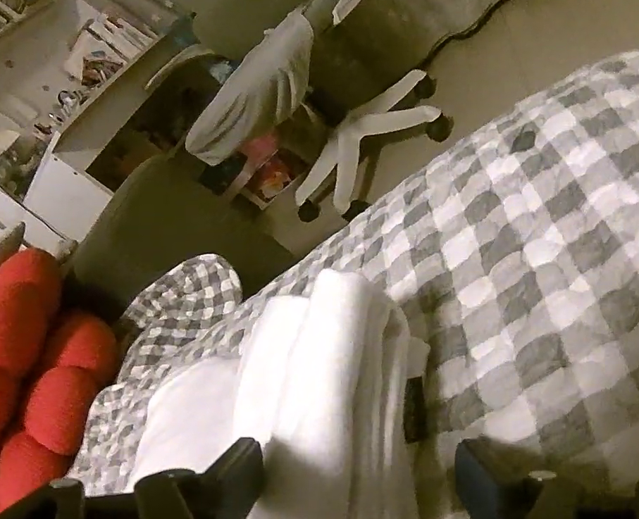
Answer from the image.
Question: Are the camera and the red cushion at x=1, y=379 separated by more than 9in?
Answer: Yes.

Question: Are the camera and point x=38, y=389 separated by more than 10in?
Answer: Yes.

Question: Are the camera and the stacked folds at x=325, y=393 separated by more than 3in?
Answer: Yes.

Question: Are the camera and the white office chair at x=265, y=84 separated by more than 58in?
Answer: No.

